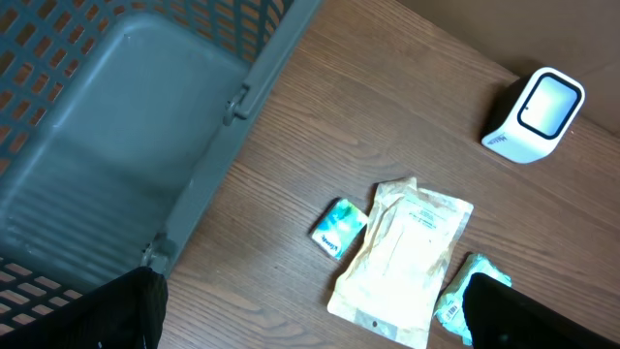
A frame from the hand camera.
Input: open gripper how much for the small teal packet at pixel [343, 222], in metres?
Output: 0.051
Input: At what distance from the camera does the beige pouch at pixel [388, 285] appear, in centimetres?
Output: 43.6
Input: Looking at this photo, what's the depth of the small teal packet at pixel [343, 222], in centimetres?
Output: 44.0
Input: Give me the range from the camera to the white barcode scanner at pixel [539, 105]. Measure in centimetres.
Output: 45.9
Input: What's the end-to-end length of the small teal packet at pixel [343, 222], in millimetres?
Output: 73
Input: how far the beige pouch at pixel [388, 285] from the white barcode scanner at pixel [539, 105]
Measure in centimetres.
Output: 34.4
